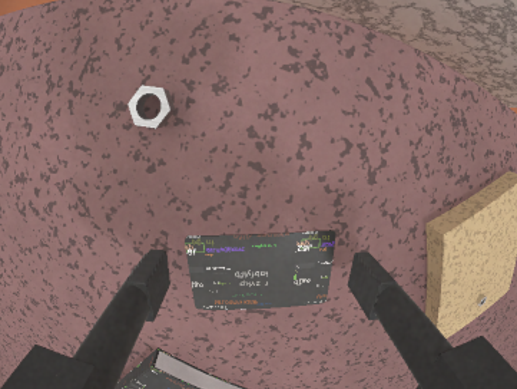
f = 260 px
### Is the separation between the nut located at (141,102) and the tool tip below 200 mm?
yes

